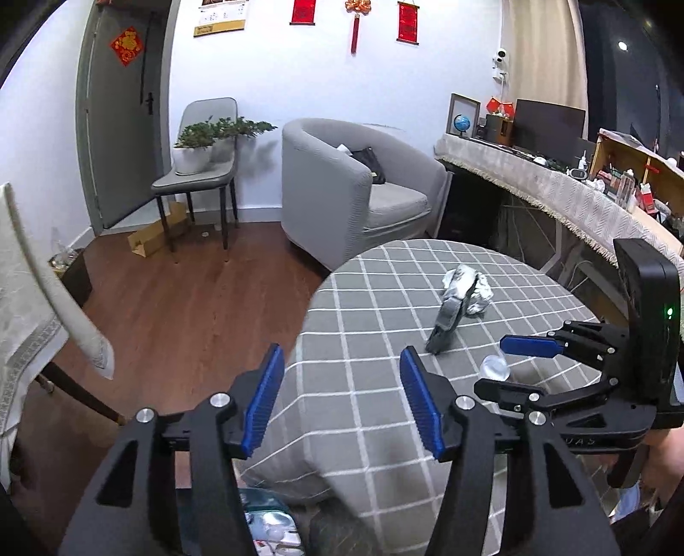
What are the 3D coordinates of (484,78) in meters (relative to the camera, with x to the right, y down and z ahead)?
(0.997, -1.410, 1.186)

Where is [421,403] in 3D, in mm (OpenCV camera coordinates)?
(29, 43, 83)

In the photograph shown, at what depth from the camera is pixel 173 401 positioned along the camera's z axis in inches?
24.60

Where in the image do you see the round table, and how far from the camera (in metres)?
(368, 308), 0.277 metres

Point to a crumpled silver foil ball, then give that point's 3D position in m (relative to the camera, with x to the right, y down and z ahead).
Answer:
(481, 293), at (0.157, 0.011, 0.262)

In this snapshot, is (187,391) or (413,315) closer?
(413,315)

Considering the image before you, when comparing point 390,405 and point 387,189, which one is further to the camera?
point 387,189

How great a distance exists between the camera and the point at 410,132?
143.3 cm

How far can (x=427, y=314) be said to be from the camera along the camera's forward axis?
27.7 centimetres

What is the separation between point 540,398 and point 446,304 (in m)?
0.11

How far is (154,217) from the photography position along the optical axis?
1.62 meters

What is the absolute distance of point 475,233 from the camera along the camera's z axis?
1621 millimetres

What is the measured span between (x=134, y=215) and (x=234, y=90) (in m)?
1.38

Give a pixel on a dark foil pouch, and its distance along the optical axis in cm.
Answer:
(449, 319), 19.9 cm

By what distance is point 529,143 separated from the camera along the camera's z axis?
1.16 m

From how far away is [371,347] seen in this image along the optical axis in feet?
0.77

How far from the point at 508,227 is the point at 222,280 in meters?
1.73

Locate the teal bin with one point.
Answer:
[265,526]

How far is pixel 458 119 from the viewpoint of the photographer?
1326mm

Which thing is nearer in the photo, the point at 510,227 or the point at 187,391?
the point at 187,391

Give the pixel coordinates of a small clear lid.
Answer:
(495, 368)

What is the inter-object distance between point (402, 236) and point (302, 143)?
608 mm
